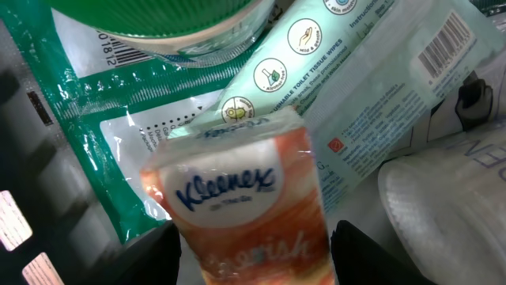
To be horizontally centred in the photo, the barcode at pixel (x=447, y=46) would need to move left.
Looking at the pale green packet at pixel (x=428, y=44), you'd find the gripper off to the left in this shot.
